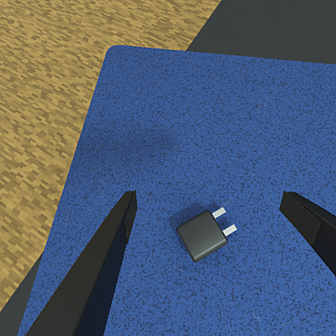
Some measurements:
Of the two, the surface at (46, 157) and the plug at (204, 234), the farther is the surface at (46, 157).
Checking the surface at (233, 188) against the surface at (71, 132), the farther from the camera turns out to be the surface at (71, 132).
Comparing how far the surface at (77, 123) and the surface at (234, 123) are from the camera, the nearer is the surface at (234, 123).
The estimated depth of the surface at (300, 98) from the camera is 0.277 metres.
